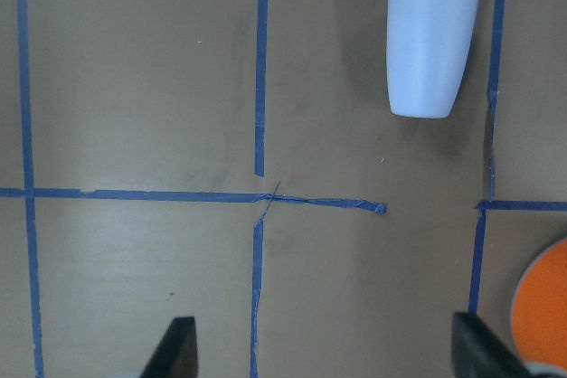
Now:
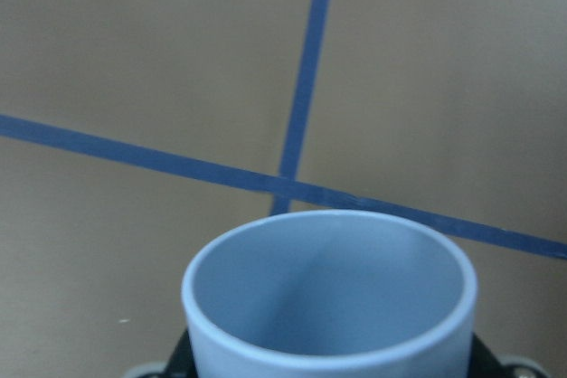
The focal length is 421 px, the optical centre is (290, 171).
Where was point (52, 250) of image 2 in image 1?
[163, 14]
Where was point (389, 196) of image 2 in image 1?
out of view
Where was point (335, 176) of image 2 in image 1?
out of view
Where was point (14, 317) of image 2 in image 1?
[155, 49]
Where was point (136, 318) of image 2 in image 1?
[208, 41]
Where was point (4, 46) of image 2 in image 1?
out of view
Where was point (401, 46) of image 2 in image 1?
out of view
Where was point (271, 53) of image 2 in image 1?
out of view
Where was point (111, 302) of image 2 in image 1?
[195, 35]
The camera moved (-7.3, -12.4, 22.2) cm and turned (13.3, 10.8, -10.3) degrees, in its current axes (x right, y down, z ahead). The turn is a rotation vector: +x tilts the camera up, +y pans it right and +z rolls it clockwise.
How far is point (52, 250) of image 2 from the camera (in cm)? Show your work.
In image 1: (163, 14)
Lens distortion: small
Without the rotation = (163, 14) rotated by (-13.3, -10.8, 10.3) degrees = (105, 84)
Parallax in y = 84 - 250 = -166 px
Pixels from centre = 84 - 171 = -87 px
Depth = (focal length * move down - pixels from centre * move ahead) / parallax = (421 * (-12.4) - (-87) * 22.2) / (-166) = (-5220.4 - (-1931.4)) / (-166) = -3289 / (-166) = 19.8 cm
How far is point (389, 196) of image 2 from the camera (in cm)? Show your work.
In image 1: out of view, so can't triangulate
Estimated depth: about 23.0 cm
